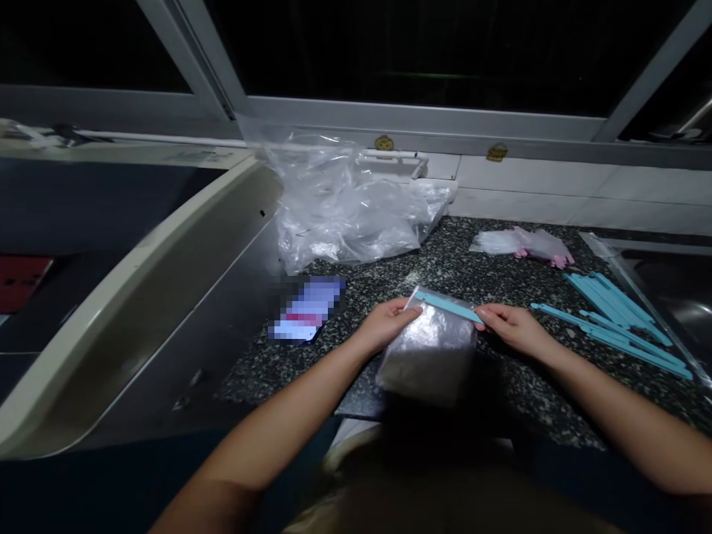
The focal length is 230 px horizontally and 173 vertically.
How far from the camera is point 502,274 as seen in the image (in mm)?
442

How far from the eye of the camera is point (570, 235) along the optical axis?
0.510 m

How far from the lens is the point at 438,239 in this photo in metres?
0.548

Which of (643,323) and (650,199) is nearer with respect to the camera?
(643,323)

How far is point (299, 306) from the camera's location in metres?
0.433

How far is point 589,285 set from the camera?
0.382m

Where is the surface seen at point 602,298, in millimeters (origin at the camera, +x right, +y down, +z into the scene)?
(462, 79, 357)

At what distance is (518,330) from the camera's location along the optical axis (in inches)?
9.91

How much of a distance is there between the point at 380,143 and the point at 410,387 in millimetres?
601

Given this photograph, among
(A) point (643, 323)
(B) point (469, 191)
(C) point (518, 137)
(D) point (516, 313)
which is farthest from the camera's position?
(B) point (469, 191)

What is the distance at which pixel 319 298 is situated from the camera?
0.441 metres

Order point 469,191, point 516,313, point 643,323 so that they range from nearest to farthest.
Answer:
point 516,313 → point 643,323 → point 469,191

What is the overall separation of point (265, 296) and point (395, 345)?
0.941 ft

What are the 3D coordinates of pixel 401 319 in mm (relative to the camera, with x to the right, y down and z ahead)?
(59, 91, 299)

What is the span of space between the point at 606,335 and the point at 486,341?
8.08 inches

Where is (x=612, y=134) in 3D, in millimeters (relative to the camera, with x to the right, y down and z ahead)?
(507, -355, 374)

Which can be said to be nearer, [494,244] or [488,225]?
[494,244]

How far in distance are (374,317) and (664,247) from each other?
0.763 metres

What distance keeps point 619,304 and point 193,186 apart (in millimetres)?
748

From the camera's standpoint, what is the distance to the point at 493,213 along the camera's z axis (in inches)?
22.87

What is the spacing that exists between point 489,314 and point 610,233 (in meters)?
0.591

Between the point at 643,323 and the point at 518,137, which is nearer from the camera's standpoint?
the point at 643,323

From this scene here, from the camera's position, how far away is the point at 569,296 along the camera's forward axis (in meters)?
0.381
